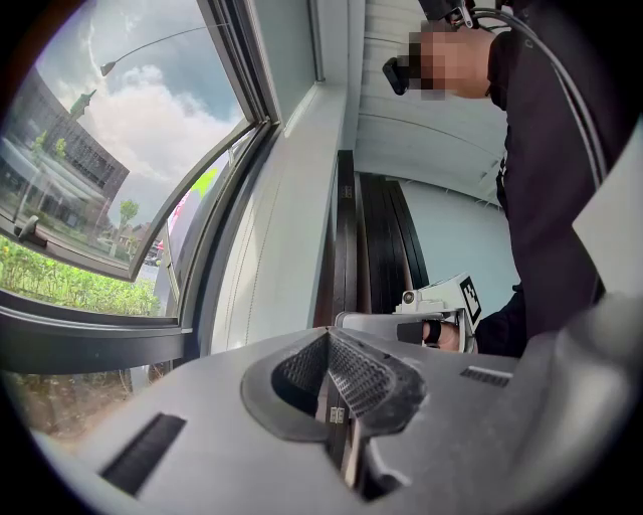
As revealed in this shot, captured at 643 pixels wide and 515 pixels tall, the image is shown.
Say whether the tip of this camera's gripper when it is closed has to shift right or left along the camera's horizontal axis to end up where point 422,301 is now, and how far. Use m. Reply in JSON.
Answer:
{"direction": "right", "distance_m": 0.119}

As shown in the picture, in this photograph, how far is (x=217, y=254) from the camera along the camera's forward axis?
13.56 inches

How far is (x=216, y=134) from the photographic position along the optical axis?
1.326 ft

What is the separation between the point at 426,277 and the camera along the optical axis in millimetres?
485

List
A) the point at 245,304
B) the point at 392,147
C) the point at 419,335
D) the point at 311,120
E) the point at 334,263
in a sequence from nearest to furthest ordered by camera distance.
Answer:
the point at 419,335 < the point at 245,304 < the point at 334,263 < the point at 311,120 < the point at 392,147

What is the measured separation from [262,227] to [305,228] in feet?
0.39

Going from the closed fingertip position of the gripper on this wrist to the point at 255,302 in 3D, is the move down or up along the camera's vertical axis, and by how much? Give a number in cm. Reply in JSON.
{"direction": "down", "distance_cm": 5.2}

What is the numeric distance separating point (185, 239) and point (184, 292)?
26.4 cm

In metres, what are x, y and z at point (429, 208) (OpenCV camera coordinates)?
(1.270, -0.579, 1.547)

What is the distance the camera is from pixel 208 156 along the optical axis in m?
0.41

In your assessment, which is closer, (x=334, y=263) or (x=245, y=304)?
(x=245, y=304)

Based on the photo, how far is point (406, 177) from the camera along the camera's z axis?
1613mm

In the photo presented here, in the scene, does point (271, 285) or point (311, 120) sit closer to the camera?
point (271, 285)

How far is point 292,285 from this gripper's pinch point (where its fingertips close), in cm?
23.9

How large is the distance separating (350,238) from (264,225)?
24.1cm

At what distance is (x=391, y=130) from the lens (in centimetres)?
119.1

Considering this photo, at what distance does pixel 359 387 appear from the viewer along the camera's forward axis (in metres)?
0.07

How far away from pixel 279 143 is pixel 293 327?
0.64 metres

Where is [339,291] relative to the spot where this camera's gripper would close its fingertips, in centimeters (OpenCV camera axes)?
(3.4, 3.5, 27.7)

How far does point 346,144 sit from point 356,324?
1767 mm

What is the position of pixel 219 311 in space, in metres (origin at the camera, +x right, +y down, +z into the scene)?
(-0.261, 0.137, 0.326)

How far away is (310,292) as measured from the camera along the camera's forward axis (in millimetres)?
331

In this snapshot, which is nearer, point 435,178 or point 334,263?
point 334,263

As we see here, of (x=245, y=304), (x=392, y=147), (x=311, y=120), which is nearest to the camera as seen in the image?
(x=245, y=304)

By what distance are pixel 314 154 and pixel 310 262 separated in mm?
383

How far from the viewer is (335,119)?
1.767 ft

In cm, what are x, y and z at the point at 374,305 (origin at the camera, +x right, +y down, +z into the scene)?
(16.8, 15.8, 47.1)
